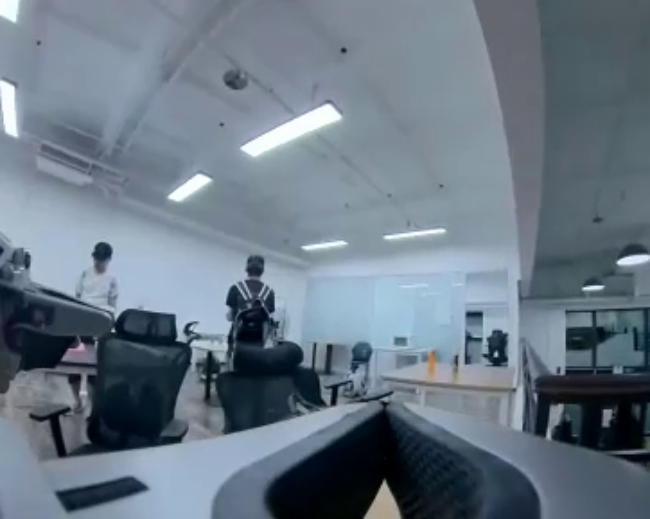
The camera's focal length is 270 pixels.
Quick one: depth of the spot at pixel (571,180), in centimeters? I'd say 291.3 cm.
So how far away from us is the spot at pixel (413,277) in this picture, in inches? Roughly 207.3 in.
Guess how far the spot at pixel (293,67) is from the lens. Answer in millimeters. Approximately 2510 mm.
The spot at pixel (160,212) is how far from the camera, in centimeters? I'd say 471.0 cm.
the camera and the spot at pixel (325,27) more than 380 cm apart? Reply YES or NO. NO
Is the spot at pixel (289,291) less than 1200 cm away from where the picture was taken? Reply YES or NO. YES
